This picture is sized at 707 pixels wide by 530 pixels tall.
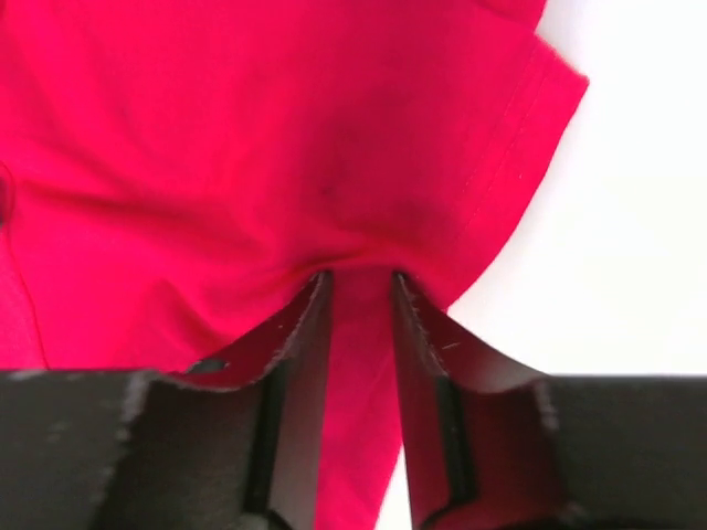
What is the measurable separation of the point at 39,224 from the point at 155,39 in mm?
79

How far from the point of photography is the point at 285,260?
15.8 cm

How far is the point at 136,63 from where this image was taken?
0.479 ft

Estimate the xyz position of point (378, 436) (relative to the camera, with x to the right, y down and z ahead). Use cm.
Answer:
(1.0, 6.7, 17.9)

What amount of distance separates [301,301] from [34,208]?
0.110m

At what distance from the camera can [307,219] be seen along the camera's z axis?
15.4 cm

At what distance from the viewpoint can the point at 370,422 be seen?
0.178m

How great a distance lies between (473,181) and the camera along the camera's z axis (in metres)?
0.152

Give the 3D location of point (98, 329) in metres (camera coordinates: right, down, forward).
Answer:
(-0.099, 0.021, 0.167)

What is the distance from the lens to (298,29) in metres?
0.140

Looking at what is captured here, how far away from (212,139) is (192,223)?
1.21 inches

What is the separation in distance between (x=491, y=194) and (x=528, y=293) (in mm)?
46

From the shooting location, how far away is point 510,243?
6.70 inches

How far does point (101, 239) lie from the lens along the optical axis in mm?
157

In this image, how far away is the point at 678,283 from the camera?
173mm

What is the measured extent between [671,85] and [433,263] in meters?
0.109

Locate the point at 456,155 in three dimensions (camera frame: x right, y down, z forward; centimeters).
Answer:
(3.5, -4.1, 14.9)

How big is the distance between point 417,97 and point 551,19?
59mm
